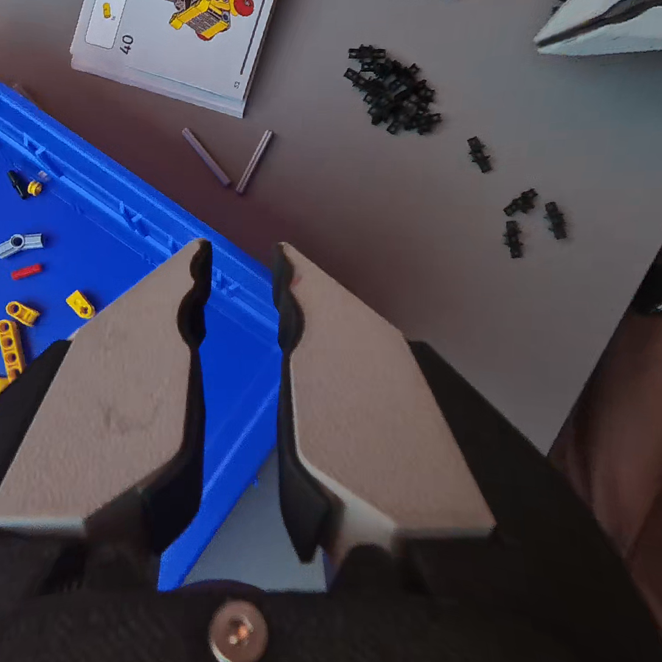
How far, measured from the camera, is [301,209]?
0.888 feet

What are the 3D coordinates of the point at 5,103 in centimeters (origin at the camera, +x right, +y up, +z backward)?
(-11.2, 7.9, -14.6)

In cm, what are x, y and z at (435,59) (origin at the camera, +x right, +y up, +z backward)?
(5.9, 16.0, -28.9)

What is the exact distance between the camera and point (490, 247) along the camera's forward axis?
0.964 feet

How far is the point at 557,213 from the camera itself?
0.976 ft

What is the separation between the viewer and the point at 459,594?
6.3cm

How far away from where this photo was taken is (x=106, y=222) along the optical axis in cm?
21.9

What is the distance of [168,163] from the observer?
10.01 inches

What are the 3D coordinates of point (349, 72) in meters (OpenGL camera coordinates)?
(0.009, 0.150, -0.275)

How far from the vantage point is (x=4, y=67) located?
23.4 cm

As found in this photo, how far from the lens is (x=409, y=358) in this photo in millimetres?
95

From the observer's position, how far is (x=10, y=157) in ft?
0.75
